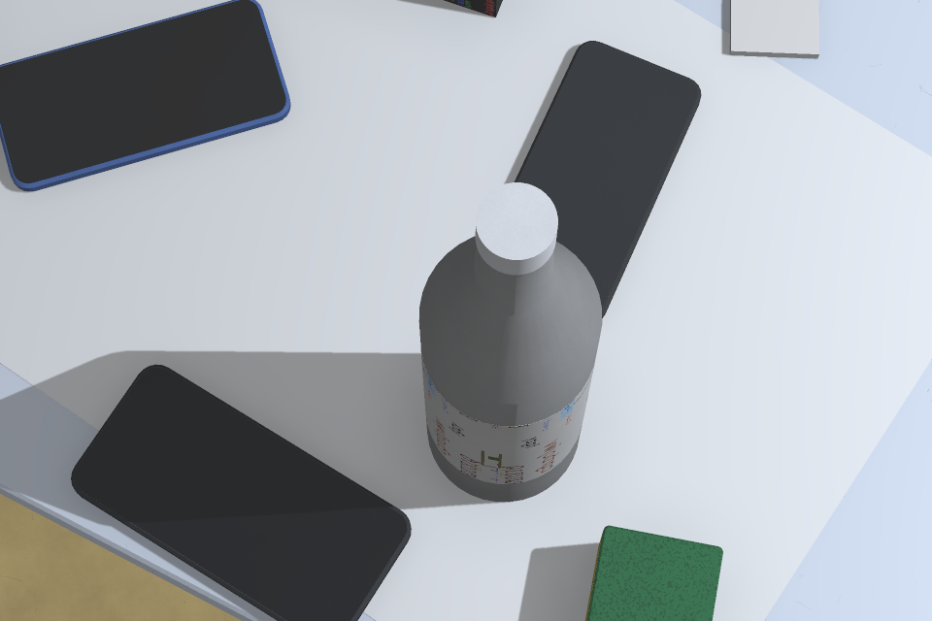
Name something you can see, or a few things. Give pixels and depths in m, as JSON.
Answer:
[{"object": "phone", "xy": [140, 94], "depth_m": 1.103}]

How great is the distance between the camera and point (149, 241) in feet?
3.569

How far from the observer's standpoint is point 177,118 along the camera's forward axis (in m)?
1.099

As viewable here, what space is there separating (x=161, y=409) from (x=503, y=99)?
9.47 inches

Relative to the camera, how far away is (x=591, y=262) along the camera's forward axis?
1076mm

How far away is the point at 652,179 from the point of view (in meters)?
1.089

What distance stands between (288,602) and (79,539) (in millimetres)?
1016

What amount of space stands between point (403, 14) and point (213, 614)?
978 mm

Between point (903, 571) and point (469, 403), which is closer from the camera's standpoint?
point (469, 403)

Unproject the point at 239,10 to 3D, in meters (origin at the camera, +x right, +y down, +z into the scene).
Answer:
(-0.119, -0.158, 1.118)

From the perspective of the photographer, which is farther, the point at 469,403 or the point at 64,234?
the point at 64,234

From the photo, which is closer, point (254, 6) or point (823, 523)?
point (823, 523)

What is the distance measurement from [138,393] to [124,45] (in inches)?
7.45

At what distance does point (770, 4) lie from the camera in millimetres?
1122

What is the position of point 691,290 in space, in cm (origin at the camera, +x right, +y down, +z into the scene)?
(11.5, -1.0, 108.0)

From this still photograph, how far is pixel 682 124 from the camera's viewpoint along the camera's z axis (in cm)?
109.8

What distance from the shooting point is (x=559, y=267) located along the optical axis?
843mm

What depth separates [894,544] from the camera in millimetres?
1041
